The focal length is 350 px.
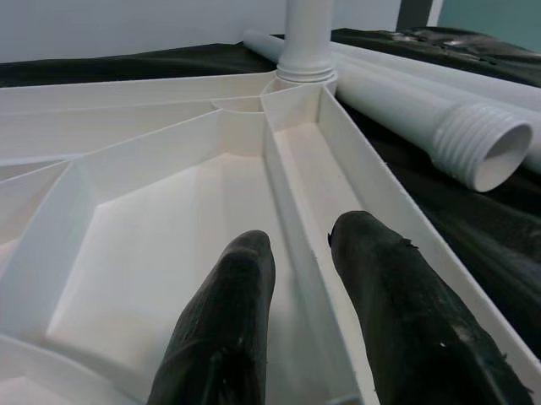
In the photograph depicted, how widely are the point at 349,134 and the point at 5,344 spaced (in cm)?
20.3

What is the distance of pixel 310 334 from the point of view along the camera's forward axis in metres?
0.135

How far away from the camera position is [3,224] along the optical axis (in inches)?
6.96

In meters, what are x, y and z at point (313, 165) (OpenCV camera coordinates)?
(0.027, -0.025, 0.239)

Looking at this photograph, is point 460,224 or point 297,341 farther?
point 460,224

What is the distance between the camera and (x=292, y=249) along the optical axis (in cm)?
17.5

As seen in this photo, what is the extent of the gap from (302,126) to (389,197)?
13.0 cm

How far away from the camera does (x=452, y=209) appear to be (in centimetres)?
19.7

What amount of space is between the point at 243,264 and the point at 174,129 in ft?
0.534

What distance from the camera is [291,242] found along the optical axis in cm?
17.8

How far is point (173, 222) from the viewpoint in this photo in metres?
0.199

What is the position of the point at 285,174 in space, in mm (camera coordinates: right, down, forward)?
(6, -16, 202)

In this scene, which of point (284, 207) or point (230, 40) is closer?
point (284, 207)

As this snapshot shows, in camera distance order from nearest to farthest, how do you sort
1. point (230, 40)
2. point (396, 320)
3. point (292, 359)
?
point (396, 320) → point (292, 359) → point (230, 40)

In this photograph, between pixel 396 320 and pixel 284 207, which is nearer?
pixel 396 320

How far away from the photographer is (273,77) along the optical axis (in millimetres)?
296

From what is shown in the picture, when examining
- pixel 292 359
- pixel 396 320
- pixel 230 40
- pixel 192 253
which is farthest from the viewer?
pixel 230 40

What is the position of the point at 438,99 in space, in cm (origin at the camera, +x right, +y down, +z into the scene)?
(10.9, -6.9, 22.9)

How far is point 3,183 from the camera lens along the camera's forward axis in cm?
16.9

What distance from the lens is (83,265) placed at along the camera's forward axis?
0.174 metres

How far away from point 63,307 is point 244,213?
0.102 meters

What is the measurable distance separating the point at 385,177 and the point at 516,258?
7.4 cm

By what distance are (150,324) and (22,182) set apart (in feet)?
0.332
